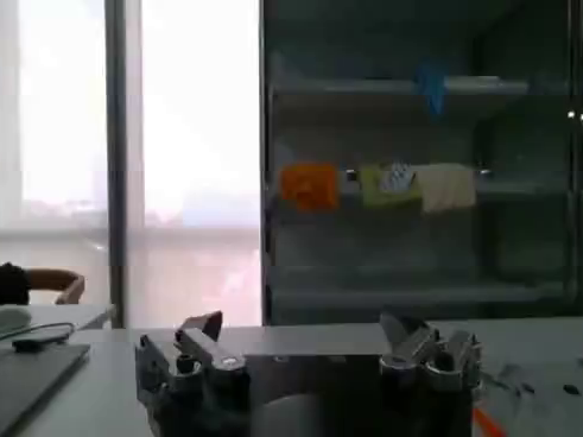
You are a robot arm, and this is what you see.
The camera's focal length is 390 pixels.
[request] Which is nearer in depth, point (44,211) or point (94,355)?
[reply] point (94,355)
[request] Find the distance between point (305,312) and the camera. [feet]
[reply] 5.2
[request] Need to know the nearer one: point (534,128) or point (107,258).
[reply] point (534,128)
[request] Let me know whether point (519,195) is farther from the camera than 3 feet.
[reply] Yes.
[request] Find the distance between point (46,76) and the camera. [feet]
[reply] 5.9
